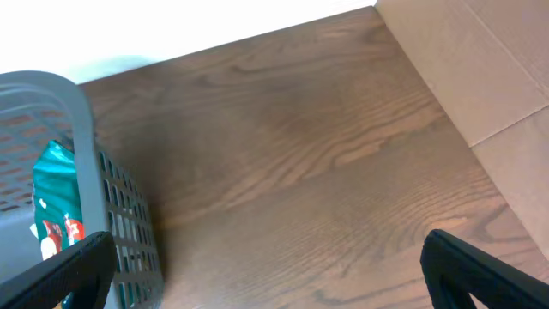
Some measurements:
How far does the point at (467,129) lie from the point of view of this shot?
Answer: 55.9 cm.
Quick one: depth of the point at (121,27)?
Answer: 50.3 cm.
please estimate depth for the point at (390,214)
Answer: 50.9 cm.
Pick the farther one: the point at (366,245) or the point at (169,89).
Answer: The point at (169,89).
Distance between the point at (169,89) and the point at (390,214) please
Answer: 50.4 cm.
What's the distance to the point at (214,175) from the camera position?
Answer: 52.1 cm.
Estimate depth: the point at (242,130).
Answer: 55.7 cm.
